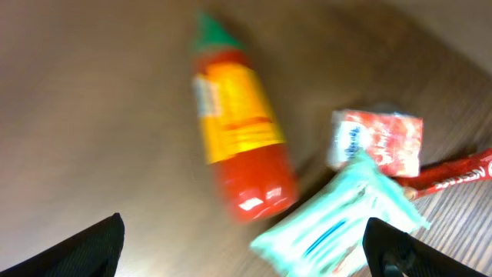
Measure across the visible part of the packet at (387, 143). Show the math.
True size ≈ 7.8 cm
Opposite edges: (333, 137), (420, 147)
Size in pixels = √((420 − 333)² + (147 − 137)²) = 88 px
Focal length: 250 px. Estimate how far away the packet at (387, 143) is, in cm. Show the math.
Distance from the camera = focal length × true size / size in pixels = 250 × 7.8 / 88 = 22.2 cm
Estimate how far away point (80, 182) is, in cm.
24.6
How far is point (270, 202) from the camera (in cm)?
19.4
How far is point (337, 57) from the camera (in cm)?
25.5
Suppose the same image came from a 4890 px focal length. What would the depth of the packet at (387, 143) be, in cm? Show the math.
Distance from the camera = focal length × true size / size in pixels = 4890 × 7.8 / 88 = 433.4 cm
